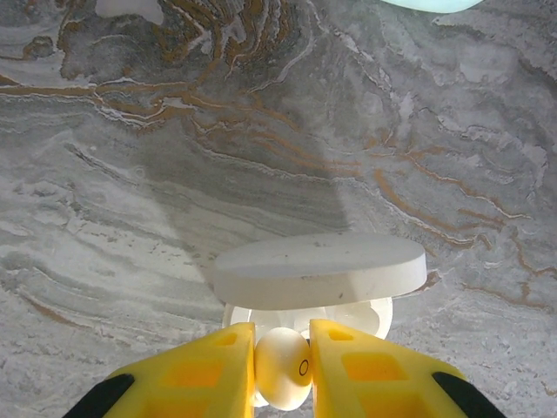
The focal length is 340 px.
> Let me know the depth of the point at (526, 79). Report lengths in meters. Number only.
0.135
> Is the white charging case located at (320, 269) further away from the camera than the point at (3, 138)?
no
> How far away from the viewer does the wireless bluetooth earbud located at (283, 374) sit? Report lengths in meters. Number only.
0.084
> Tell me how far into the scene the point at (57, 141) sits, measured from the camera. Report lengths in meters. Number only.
0.114
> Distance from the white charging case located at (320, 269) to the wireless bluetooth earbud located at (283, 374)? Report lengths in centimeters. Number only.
2.8
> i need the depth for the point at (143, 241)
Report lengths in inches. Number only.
4.8
